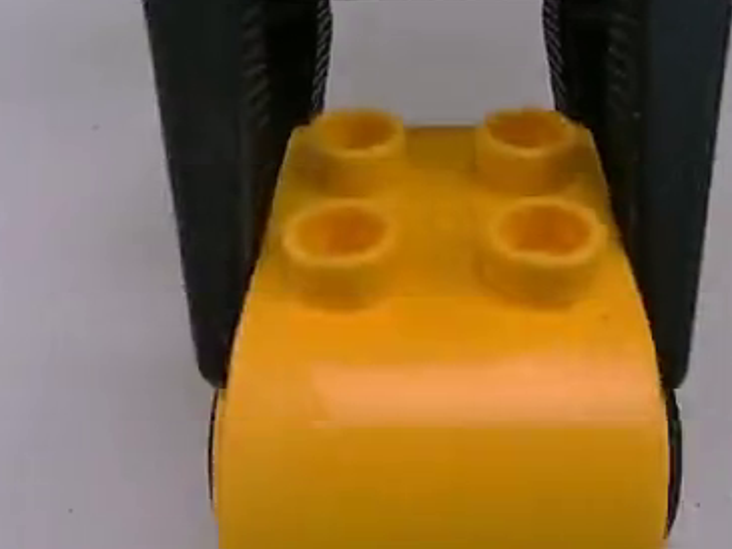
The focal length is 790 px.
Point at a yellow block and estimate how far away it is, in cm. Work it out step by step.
Pixel: (440, 461)
Edge pixels: (229, 384), (658, 384)
Size in the image = 658 - 229 = 429 px
Real size: about 3.5 cm
Distance from the camera = focal length * real size / size in the image = 790 * 3.5 / 429 = 6.4 cm
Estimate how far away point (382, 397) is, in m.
0.062
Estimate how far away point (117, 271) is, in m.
0.158
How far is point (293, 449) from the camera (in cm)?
6.0
